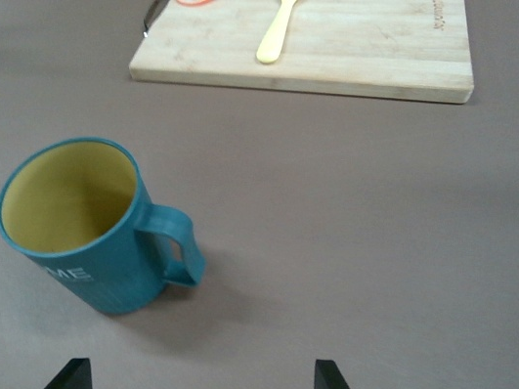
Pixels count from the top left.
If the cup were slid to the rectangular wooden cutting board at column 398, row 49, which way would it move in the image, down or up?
up
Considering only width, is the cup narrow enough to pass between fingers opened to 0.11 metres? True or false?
true
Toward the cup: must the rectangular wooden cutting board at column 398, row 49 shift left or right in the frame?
left
